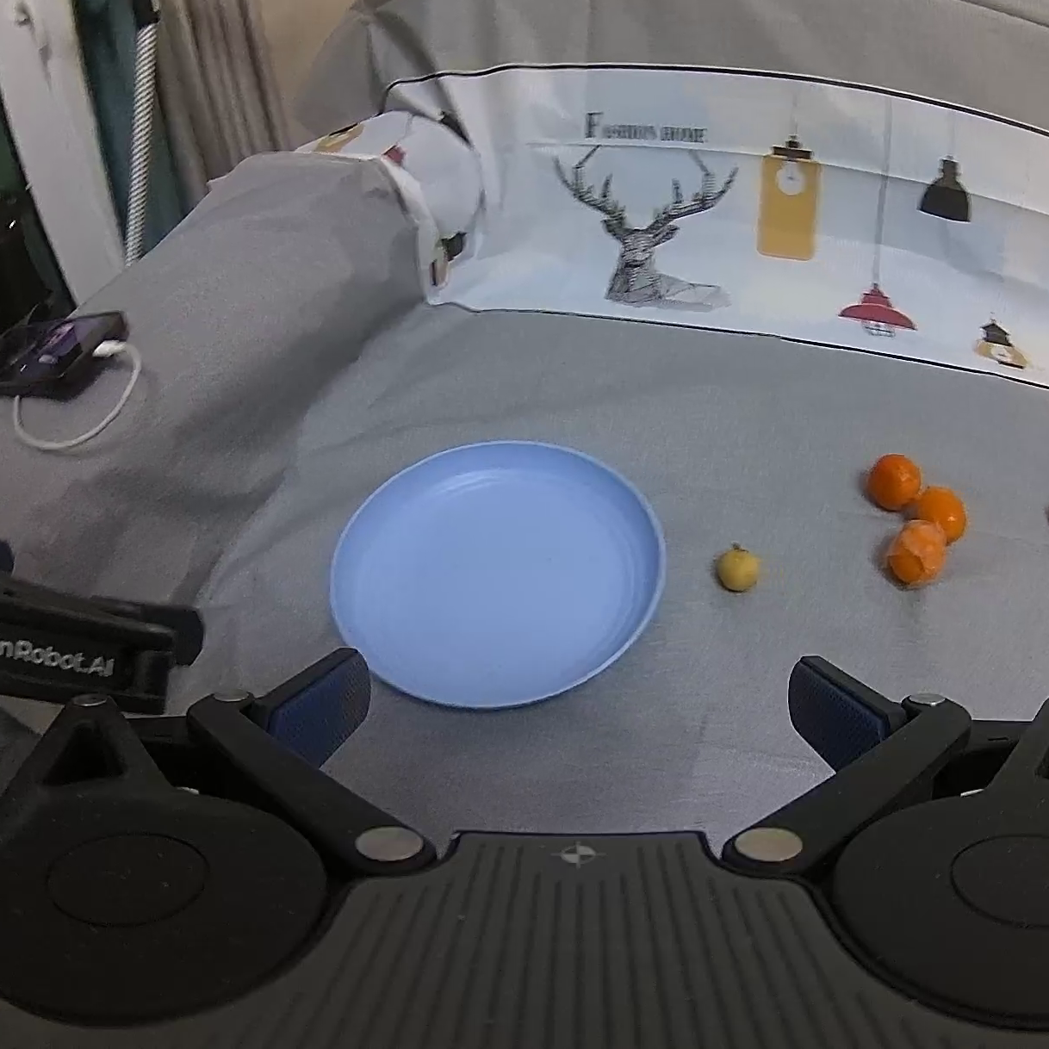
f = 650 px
(1) Suppose the phone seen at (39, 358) moved straight down the image without any sideways drift. Would it end up in the left half of the frame?
A) yes B) no
Solution: A)
(2) With pixel columns counted from the left edge, is the centre column minus the phone's column positive or negative?
A) negative B) positive
Solution: B)
